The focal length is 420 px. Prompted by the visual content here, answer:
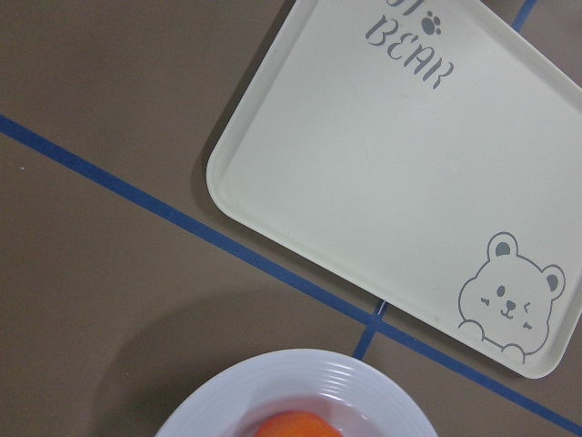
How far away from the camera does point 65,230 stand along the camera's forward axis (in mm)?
288

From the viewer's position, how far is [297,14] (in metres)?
0.32

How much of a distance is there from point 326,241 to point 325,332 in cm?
7.4

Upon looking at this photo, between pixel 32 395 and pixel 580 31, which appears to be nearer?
pixel 32 395

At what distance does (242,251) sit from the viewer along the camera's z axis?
32.3 cm

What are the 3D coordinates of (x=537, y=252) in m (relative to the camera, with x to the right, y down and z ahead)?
(0.236, 0.030, 0.404)

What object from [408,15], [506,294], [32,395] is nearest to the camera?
[32,395]

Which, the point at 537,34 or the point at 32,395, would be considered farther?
the point at 537,34

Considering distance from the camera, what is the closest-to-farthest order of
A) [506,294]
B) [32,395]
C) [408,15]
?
[32,395] < [408,15] < [506,294]

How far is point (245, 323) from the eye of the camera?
32.5cm

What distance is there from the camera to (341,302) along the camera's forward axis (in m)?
0.35

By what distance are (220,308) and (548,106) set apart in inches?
14.08

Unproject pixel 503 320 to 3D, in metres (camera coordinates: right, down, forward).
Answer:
(0.198, 0.092, 0.394)

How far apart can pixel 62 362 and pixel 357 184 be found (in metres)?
0.25

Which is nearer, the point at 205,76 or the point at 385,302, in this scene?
the point at 205,76

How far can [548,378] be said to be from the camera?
0.41 m

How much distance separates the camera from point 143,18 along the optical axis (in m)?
0.30

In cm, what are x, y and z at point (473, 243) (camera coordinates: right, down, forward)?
(16.4, 2.0, 38.2)

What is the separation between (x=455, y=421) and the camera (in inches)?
15.13

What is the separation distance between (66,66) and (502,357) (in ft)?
1.41

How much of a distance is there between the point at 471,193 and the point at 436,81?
0.340 ft

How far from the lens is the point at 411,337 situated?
368 millimetres

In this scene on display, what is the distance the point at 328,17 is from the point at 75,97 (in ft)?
0.65
